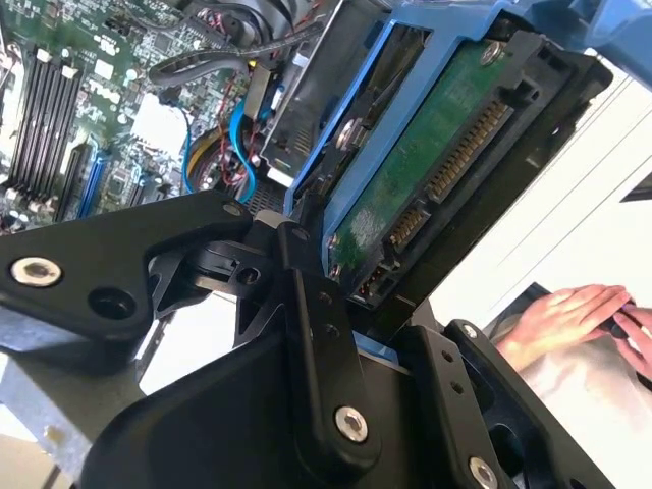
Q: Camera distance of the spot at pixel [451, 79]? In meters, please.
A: Close to 0.100 meters.
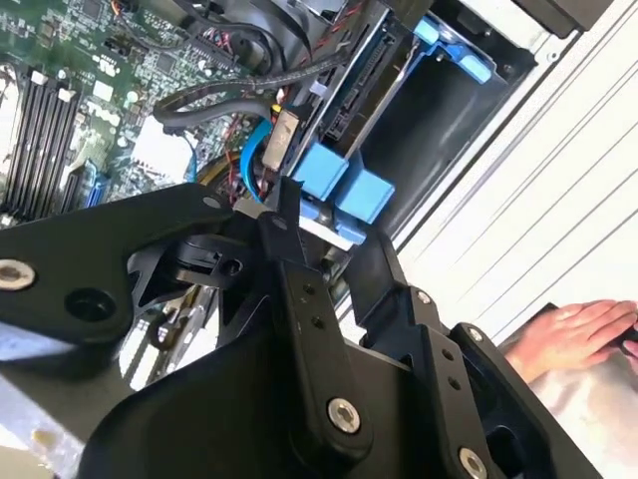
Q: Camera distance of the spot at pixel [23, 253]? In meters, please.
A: Close to 0.066 meters.
